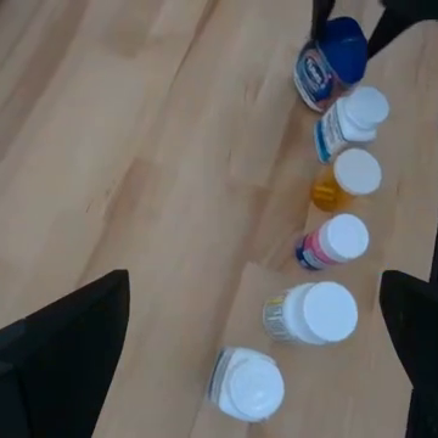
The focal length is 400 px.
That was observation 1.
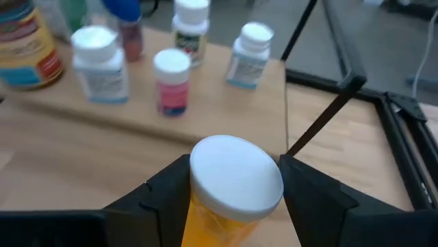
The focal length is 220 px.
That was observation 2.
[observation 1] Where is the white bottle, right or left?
right

